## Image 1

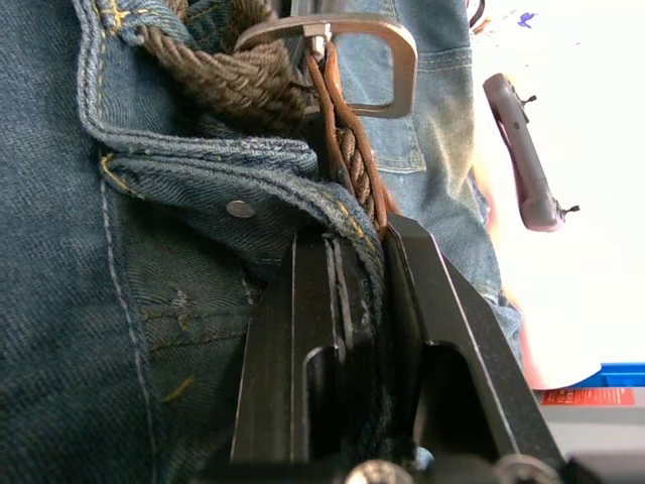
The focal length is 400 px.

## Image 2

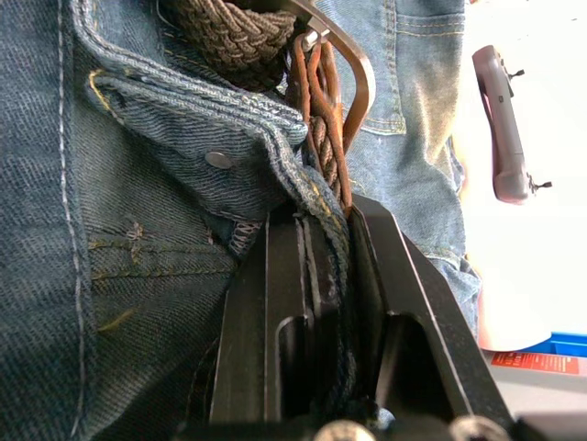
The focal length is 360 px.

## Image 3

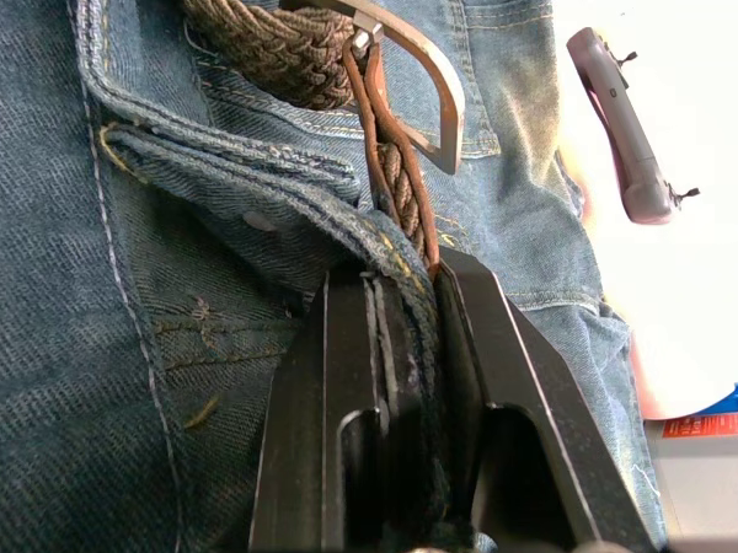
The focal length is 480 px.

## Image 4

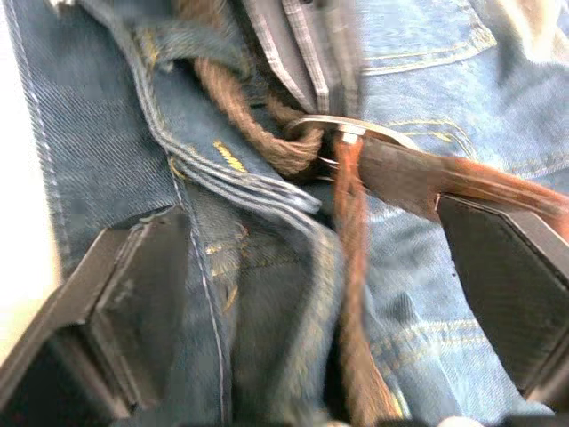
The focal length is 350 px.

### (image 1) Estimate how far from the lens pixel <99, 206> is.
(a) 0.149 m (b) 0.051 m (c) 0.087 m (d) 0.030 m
c

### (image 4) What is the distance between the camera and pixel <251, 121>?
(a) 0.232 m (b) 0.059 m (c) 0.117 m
c

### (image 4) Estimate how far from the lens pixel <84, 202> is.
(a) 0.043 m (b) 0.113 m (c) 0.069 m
b

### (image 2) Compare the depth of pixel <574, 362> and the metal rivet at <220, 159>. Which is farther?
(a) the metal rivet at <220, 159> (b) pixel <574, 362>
b

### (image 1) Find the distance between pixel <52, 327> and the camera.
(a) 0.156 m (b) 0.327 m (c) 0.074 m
c

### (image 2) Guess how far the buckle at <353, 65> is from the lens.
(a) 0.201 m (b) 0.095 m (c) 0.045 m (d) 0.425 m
b

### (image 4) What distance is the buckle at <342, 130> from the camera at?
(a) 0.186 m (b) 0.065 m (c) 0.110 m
c

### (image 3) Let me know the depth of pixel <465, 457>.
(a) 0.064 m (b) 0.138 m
a

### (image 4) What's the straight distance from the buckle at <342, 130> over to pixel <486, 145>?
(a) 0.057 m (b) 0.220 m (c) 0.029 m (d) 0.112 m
d

